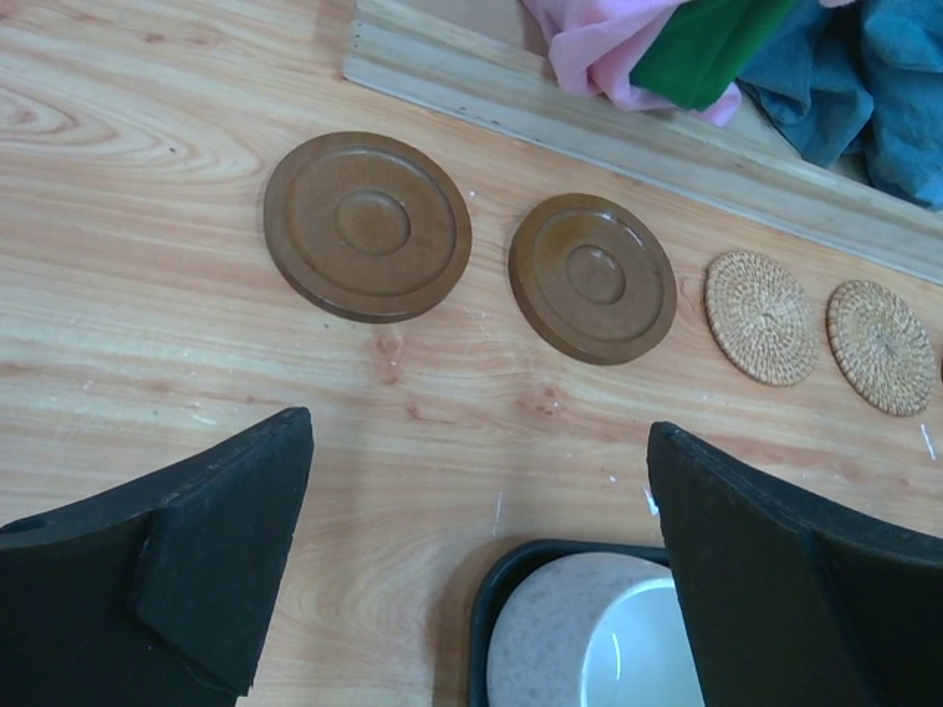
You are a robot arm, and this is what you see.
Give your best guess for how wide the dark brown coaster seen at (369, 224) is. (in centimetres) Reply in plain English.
The breadth of the dark brown coaster seen at (369, 224) is about 10.8 cm.
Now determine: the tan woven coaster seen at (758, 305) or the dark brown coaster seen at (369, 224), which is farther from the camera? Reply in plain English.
Ranking the tan woven coaster seen at (758, 305) and the dark brown coaster seen at (369, 224) by depth, the farther comes out as the tan woven coaster.
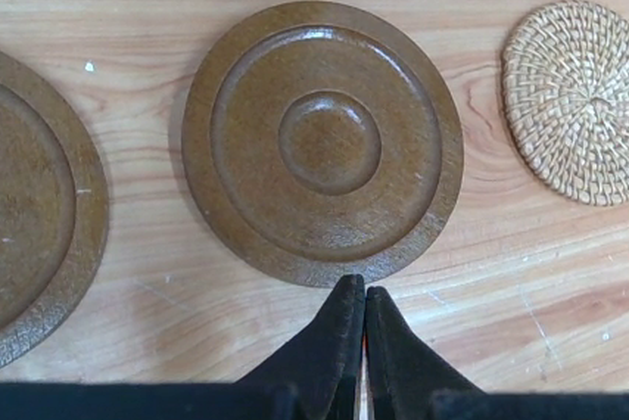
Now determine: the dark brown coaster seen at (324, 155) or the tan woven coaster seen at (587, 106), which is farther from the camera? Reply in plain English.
Ranking the dark brown coaster seen at (324, 155) and the tan woven coaster seen at (587, 106) by depth, the farther comes out as the tan woven coaster.
